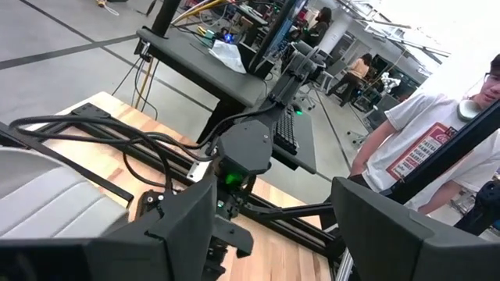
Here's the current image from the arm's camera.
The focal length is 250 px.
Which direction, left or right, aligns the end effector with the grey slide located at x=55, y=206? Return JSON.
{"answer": "left"}
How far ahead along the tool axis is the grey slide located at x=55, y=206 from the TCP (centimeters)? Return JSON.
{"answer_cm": 7}
